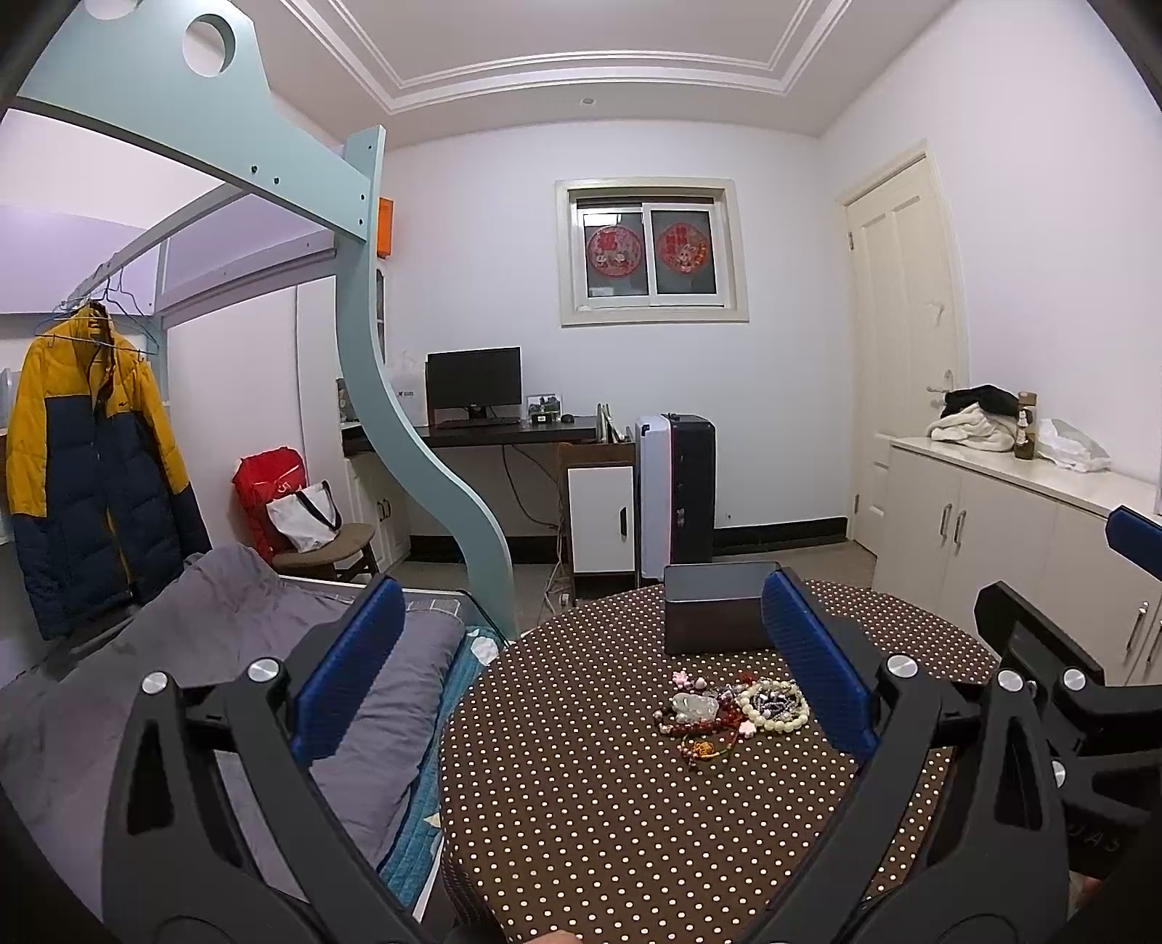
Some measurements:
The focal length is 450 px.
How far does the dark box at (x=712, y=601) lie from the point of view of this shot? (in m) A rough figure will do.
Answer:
I'd estimate 0.4 meters.
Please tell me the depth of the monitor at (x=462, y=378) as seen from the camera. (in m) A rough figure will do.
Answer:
About 2.2 meters from the camera.
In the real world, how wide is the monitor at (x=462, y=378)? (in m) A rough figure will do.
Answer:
0.3 meters, roughly.
